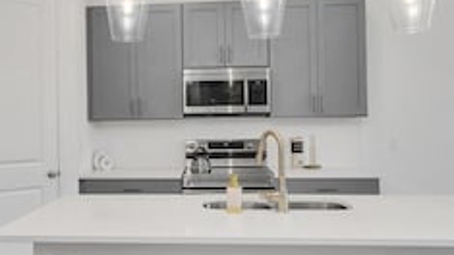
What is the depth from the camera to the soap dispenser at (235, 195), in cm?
265.2
